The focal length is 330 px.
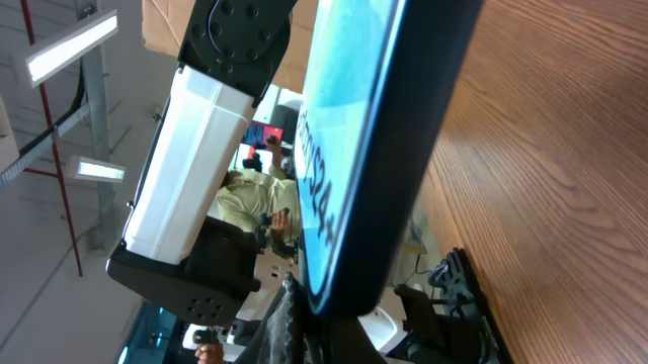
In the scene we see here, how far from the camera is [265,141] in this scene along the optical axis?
3237 millimetres

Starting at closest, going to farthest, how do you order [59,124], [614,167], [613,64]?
1. [614,167]
2. [613,64]
3. [59,124]

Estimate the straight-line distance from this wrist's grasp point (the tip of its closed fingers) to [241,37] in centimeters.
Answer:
16.1

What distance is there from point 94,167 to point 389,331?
3.92 m

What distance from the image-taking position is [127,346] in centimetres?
445.9

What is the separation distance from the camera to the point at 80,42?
2.59 m

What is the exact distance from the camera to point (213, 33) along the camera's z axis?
0.631ft

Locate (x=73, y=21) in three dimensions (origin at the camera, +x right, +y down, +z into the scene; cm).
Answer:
(-245.6, -157.7, 323.1)

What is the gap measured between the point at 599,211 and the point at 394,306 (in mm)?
255

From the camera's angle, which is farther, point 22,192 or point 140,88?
point 140,88

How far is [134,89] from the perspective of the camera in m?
4.13

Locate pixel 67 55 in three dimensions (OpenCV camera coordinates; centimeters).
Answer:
(-193.7, -95.9, 248.5)

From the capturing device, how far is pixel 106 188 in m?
4.39

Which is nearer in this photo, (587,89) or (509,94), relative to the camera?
(587,89)

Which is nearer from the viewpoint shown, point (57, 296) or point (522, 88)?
point (522, 88)

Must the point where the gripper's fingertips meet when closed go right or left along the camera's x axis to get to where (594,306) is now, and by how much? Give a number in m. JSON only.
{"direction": "right", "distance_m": 0.293}

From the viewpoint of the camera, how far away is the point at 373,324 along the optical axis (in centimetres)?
37.6

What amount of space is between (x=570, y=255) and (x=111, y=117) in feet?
15.91

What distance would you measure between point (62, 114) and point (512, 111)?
4383mm

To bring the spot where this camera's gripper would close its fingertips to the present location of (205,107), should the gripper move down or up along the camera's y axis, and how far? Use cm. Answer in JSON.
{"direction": "up", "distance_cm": 8.4}

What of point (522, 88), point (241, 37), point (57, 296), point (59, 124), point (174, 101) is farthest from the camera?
point (57, 296)

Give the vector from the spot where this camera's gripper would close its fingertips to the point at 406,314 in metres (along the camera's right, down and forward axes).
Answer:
(0.105, 0.131, 0.309)

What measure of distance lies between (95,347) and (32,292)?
104.5 centimetres

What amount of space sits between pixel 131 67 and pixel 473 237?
4477mm

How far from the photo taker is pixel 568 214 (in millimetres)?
399

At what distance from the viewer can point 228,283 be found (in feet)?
1.02

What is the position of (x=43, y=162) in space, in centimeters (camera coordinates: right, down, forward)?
(-304.5, -20.0, 356.7)
